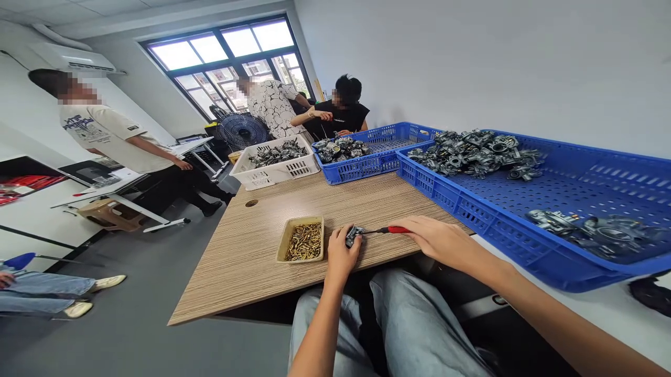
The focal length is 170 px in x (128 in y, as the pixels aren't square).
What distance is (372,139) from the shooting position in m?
1.08

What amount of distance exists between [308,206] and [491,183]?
0.67 m

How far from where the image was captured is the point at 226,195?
2.04 meters

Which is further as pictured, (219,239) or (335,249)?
(219,239)

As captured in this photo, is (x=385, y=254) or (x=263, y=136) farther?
(x=263, y=136)

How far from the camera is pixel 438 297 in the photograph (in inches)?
20.85

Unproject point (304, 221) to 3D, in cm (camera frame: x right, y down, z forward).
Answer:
(-11.3, 14.8, 54.5)

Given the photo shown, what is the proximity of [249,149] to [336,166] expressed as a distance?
87.5cm

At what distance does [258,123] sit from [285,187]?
135.0 centimetres

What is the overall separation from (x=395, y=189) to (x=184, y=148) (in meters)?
3.76

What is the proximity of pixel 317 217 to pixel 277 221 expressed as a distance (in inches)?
7.32

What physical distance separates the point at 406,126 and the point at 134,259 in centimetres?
305.0

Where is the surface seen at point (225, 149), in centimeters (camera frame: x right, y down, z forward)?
(-283.6, -127.1, 414.1)

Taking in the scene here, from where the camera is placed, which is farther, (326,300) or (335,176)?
(335,176)

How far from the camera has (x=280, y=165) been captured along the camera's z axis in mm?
801

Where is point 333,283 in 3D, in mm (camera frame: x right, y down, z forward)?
(-12, 266, 348)

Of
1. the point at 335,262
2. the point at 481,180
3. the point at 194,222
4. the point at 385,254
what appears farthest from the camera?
the point at 194,222

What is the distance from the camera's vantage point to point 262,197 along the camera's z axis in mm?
780

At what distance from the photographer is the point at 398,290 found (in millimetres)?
517

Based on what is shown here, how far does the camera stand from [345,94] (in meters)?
1.11

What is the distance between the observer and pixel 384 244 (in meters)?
0.45

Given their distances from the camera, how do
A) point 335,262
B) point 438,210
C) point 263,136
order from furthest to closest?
point 263,136 → point 438,210 → point 335,262

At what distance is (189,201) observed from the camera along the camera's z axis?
2173 millimetres
